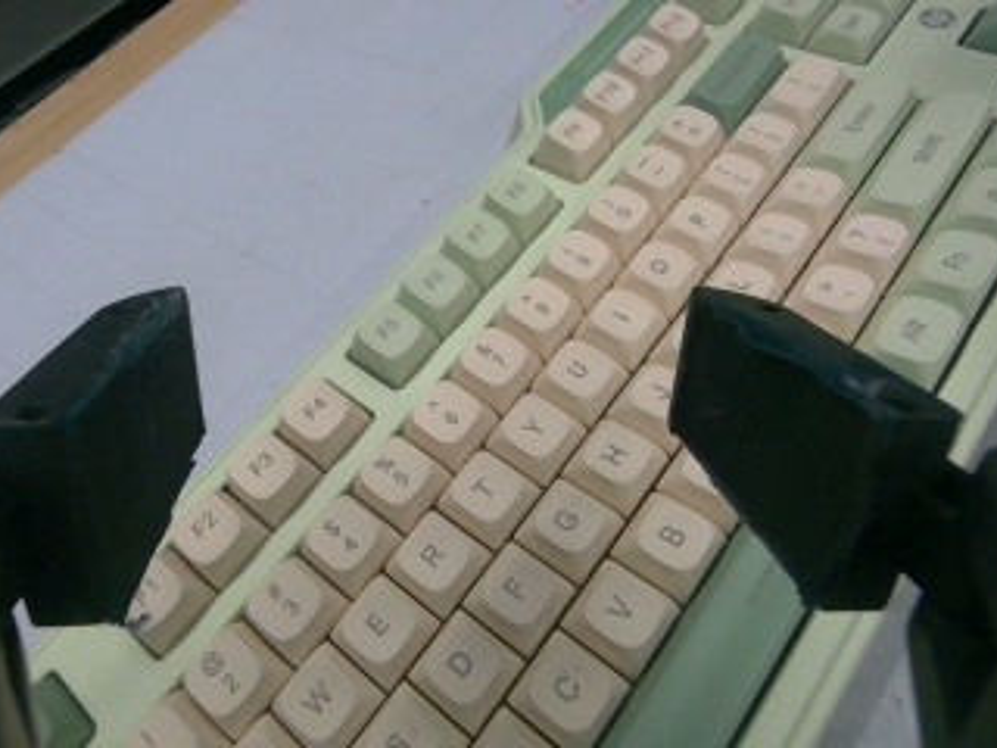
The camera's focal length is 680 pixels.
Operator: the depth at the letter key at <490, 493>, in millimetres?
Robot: 153 mm
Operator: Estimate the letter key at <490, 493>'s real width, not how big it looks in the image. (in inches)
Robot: 0.7 in
